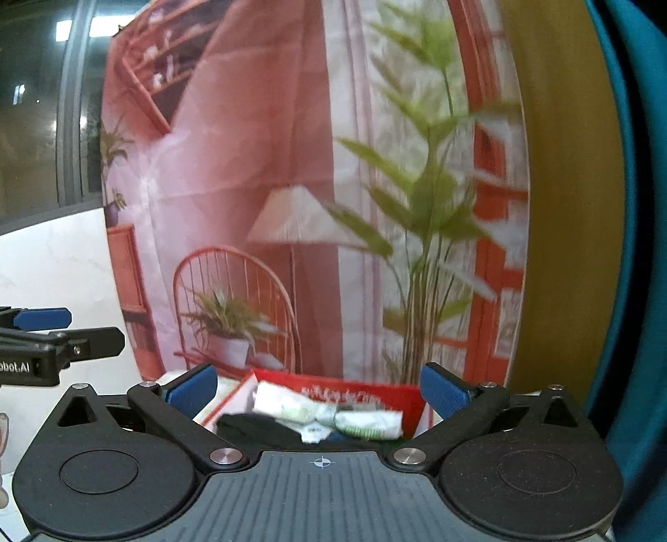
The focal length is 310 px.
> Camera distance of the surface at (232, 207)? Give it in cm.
72.5 centimeters
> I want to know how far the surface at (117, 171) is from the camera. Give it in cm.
83.6 centimeters
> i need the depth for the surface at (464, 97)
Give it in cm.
50.2 centimeters
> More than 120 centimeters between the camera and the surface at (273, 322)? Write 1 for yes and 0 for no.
0
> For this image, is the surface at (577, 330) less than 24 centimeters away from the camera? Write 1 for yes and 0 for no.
0
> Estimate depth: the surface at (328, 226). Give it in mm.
661 millimeters
